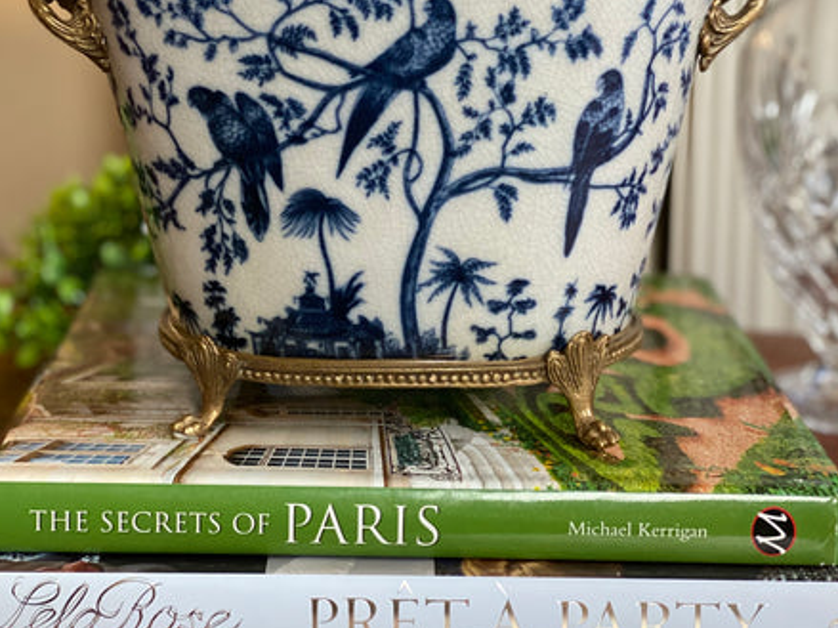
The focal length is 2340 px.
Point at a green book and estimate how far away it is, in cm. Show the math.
Pixel: (415, 459)
Edge pixels: (2, 451), (827, 459)
Apparent size = √((827 − 2)² + (459 − 451)²) = 825 px
True size ≈ 25.4 cm
Depth = focal length × true size ÷ apparent size = 2340 × 25.4 ÷ 825 = 72.0 cm
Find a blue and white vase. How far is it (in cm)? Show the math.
Pixel: (398, 109)
Edge pixels: (37, 12), (678, 126)
Apparent size = √((678 − 37)² + (126 − 12)²) = 651 px
True size ≈ 19.7 cm
Depth = focal length × true size ÷ apparent size = 2340 × 19.7 ÷ 651 = 70.8 cm
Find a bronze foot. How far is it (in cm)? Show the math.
Pixel: (203, 371)
Edge pixels: (170, 306), (212, 424)
Apparent size = √((212 − 170)² + (424 − 306)²) = 125 px
True size ≈ 4.0 cm
Depth = focal length × true size ÷ apparent size = 2340 × 4.0 ÷ 125 = 74.9 cm
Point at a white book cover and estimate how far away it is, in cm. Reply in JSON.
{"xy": [405, 606], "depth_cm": 69.6}
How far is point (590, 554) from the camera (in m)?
0.704
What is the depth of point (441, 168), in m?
0.706
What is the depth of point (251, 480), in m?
0.705
